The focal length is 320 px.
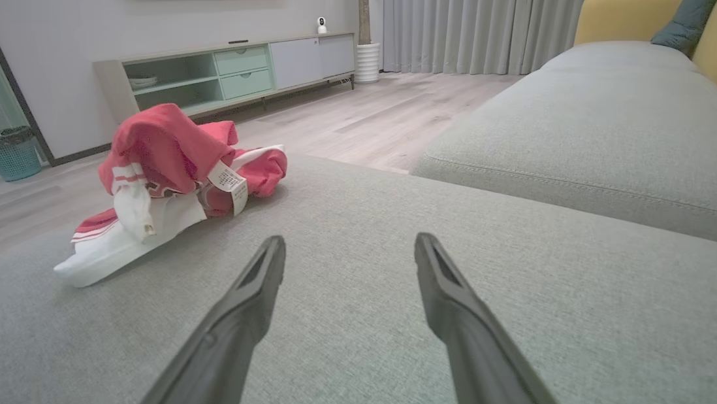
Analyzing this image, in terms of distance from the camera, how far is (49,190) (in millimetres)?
1440

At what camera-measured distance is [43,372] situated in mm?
184

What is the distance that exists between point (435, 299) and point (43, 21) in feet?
7.895

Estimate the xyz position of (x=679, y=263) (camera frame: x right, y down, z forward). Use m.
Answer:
(0.226, 0.043, 0.224)

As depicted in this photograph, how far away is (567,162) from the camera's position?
47.0 cm

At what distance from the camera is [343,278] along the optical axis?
227mm

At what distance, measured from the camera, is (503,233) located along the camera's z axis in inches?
10.55

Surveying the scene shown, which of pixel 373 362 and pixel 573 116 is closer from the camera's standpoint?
pixel 373 362

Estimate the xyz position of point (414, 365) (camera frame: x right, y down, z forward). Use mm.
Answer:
(29, 85, 163)

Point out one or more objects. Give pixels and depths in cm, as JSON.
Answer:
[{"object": "white tag", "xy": [229, 185], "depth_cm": 31.2}, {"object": "garment", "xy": [168, 147], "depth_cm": 22.3}]

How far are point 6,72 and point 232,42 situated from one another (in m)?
1.263

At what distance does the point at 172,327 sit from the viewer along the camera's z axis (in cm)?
20.1

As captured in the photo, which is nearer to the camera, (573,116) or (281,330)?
(281,330)

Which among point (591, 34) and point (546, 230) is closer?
point (546, 230)

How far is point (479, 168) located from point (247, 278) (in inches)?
19.28

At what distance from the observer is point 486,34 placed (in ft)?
10.813

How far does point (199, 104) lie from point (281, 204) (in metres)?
2.072

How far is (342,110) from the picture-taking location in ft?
7.917
